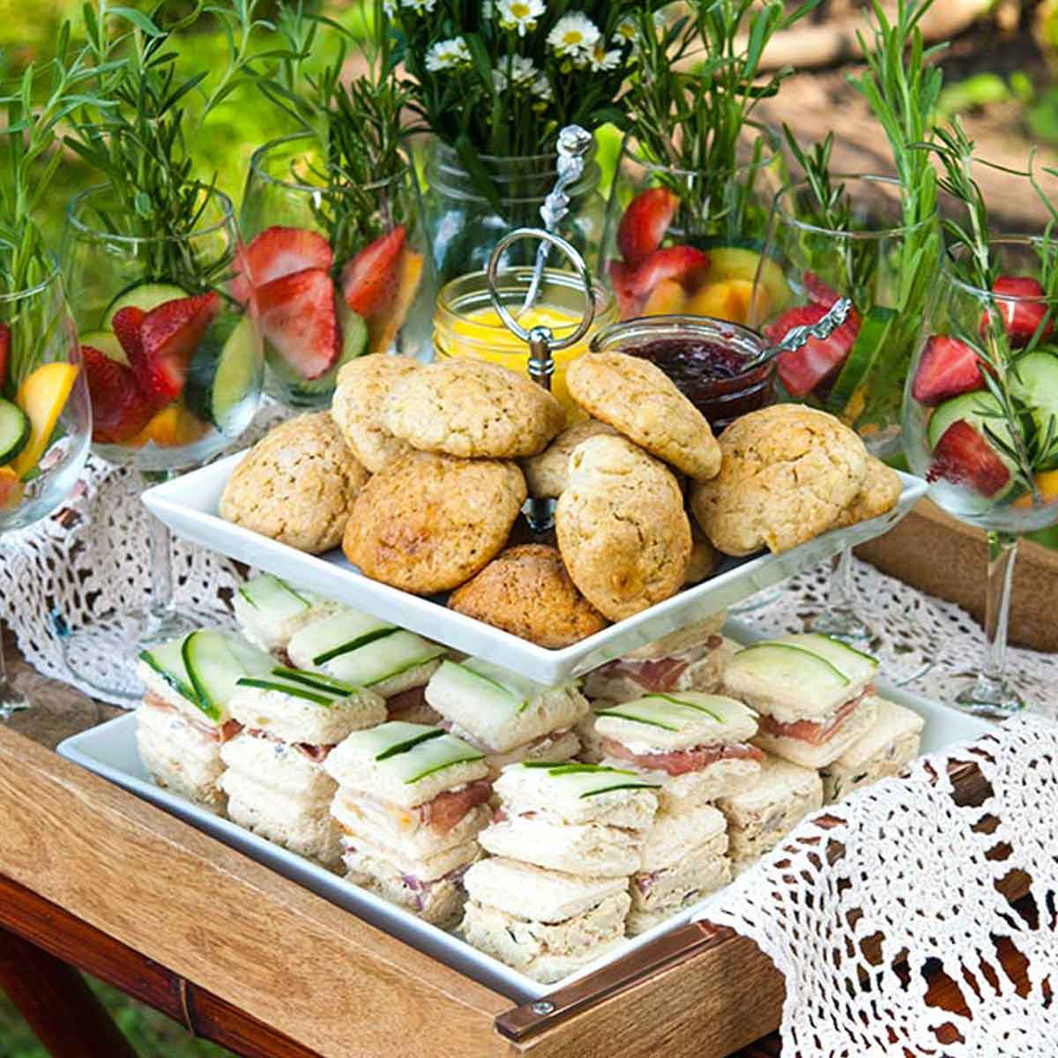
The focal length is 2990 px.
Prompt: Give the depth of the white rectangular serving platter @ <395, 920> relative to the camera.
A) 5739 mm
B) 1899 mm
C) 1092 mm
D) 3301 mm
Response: C

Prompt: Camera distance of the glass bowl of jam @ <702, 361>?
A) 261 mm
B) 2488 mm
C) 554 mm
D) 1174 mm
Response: D

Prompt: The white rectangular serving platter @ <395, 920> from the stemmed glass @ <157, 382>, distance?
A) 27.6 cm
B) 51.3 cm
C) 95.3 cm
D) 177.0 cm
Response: A

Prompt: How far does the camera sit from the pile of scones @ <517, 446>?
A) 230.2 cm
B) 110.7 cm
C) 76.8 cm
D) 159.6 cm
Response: B

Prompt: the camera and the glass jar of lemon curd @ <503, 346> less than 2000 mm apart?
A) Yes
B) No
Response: A

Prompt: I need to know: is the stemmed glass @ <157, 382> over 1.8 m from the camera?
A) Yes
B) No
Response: B

